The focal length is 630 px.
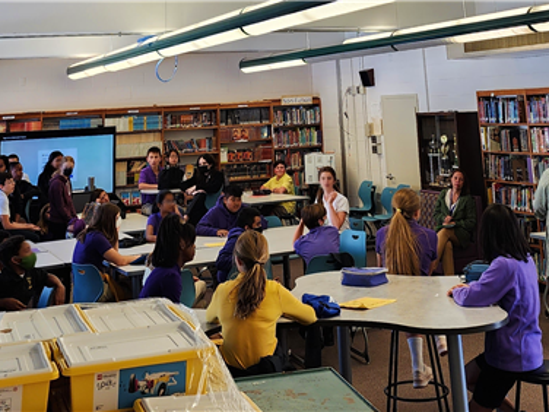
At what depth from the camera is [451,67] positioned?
8.46m

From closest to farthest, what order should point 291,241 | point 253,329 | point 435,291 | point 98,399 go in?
point 98,399
point 253,329
point 435,291
point 291,241

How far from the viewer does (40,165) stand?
10618mm

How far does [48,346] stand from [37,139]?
9719 millimetres

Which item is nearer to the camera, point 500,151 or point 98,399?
point 98,399

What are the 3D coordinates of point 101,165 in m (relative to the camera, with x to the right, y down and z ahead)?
(-3.00, -0.70, 10.97)

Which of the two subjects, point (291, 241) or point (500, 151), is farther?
point (500, 151)

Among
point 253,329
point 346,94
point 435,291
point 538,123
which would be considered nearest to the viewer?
point 253,329

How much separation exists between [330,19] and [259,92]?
179 inches

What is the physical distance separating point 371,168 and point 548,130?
3907 millimetres

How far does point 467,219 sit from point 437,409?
2976 mm

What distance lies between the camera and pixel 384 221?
8.91 metres

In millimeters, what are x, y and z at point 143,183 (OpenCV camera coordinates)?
(-1808, -314, 8742)

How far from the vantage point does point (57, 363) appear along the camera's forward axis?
1.52 meters

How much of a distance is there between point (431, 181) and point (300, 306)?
20.5 ft

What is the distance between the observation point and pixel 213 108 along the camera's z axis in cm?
1170

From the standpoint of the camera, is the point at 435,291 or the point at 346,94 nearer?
the point at 435,291

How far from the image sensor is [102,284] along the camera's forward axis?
4399 millimetres

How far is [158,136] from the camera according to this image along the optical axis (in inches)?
457

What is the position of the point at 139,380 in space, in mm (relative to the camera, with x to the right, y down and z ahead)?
(-326, 422, 1526)

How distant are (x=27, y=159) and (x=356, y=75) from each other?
5717 millimetres

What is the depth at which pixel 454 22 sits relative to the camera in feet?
17.0

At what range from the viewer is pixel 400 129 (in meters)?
9.41
